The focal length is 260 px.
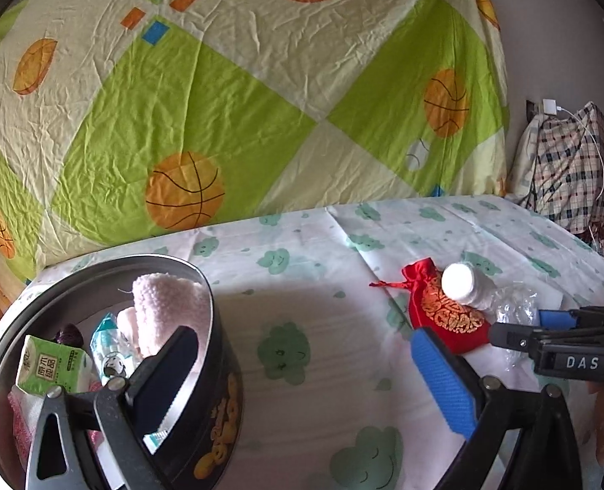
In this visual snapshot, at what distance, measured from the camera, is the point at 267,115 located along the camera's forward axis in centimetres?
37.4

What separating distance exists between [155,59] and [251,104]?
7.39 inches

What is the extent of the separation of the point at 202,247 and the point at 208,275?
3.61 inches

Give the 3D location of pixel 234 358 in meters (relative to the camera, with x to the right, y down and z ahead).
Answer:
(-0.054, 0.090, 0.186)

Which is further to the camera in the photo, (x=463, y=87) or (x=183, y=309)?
(x=463, y=87)

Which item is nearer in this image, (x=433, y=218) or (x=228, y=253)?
(x=228, y=253)

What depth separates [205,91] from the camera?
1.081 feet

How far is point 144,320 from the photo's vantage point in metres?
0.145

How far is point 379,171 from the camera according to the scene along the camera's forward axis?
485 mm

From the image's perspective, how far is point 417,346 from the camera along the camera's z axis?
0.336 feet

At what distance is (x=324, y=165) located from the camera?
0.457m

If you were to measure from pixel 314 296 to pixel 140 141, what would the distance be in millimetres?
362

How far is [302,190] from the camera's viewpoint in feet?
1.554

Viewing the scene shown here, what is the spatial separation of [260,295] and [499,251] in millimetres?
340

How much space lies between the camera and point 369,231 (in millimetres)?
388

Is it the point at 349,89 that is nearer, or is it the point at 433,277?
the point at 433,277

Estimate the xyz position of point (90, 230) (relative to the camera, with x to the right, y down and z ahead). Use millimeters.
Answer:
(-413, -34, 379)

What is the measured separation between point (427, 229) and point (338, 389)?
308 mm

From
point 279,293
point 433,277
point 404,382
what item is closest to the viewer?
point 404,382

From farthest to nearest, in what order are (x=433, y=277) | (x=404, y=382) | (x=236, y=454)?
1. (x=433, y=277)
2. (x=404, y=382)
3. (x=236, y=454)

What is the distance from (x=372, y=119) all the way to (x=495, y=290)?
14.87 inches

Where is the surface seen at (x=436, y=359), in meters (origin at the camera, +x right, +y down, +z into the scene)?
(0.052, 0.044, 0.082)

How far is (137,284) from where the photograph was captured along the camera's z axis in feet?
0.505
